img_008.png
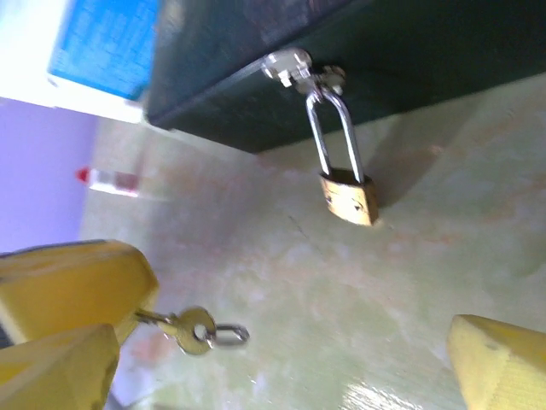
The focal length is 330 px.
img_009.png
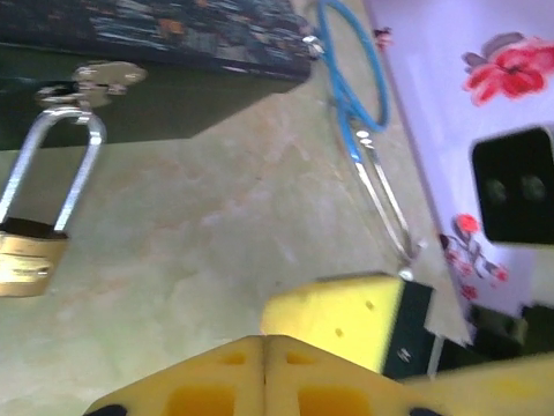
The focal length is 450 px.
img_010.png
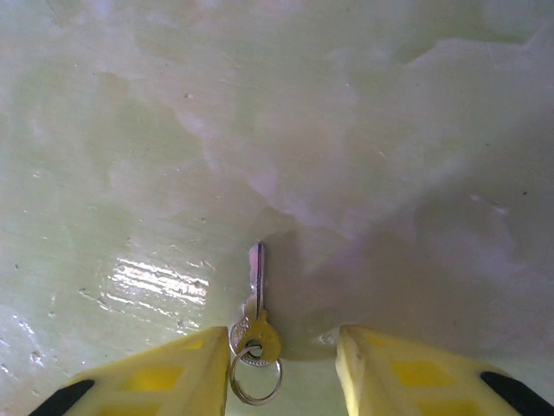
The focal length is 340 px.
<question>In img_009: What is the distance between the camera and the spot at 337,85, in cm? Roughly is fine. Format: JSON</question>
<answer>{"answer_cm": 43}</answer>
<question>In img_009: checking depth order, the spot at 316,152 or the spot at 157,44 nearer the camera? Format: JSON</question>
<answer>{"answer": "spot at 157,44"}</answer>
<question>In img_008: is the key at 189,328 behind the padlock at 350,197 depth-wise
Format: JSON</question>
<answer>{"answer": false}</answer>
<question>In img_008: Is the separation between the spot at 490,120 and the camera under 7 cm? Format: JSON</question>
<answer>{"answer": false}</answer>
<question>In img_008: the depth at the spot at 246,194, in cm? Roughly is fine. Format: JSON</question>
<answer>{"answer_cm": 26}</answer>
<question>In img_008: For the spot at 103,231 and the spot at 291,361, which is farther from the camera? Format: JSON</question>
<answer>{"answer": "spot at 103,231"}</answer>
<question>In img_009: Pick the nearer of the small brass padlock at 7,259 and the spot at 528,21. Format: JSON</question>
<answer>{"answer": "small brass padlock at 7,259"}</answer>
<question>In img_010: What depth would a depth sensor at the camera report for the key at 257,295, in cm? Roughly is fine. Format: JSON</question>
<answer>{"answer_cm": 9}</answer>
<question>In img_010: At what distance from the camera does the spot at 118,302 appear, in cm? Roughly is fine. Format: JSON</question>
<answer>{"answer_cm": 10}</answer>
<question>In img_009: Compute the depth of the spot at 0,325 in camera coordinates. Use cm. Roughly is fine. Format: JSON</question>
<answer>{"answer_cm": 16}</answer>
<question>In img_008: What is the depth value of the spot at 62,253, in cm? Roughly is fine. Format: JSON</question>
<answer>{"answer_cm": 12}</answer>
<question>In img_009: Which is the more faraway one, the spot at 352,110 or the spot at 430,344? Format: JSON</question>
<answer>{"answer": "spot at 352,110"}</answer>
